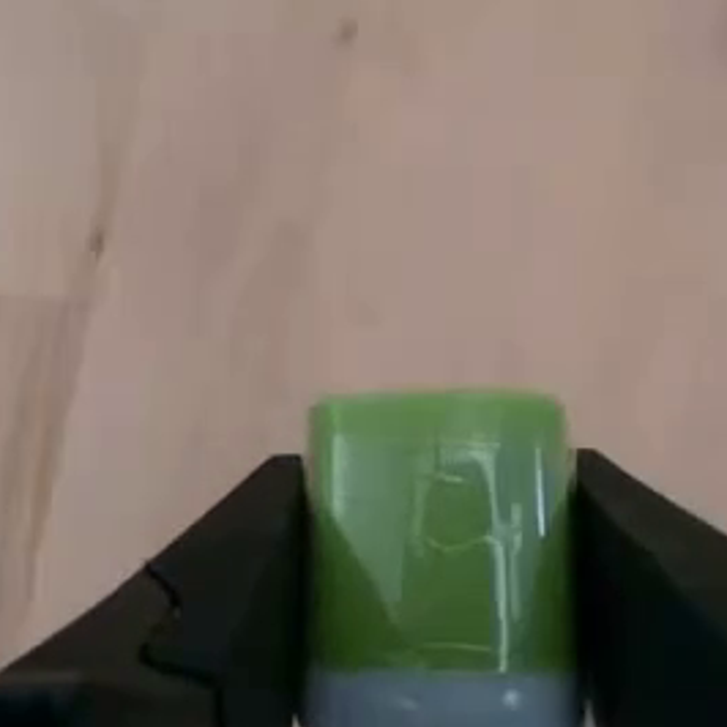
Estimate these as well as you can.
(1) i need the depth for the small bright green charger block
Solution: ~8 centimetres
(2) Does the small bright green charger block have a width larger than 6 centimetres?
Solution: no
